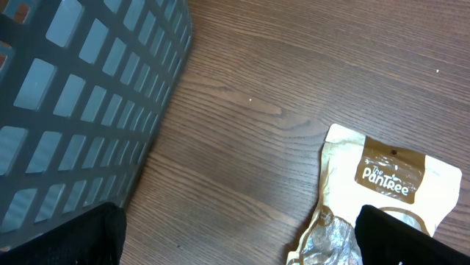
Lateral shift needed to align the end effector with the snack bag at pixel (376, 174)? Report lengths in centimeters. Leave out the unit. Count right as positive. 16.4
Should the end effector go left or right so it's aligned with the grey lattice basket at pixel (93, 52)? left
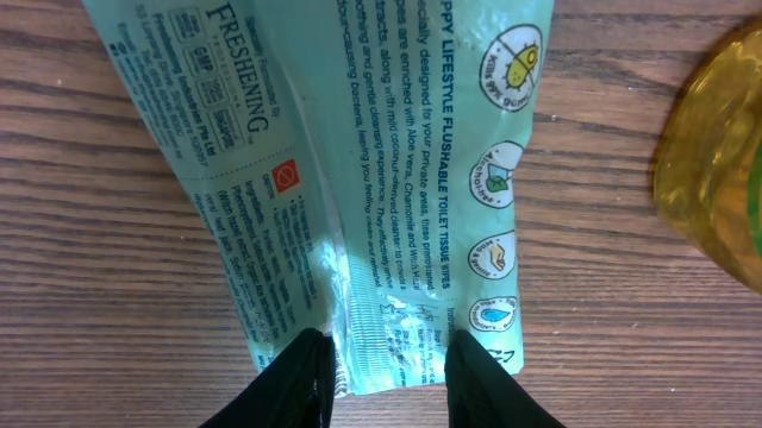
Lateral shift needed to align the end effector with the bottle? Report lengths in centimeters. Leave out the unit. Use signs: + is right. 7.9
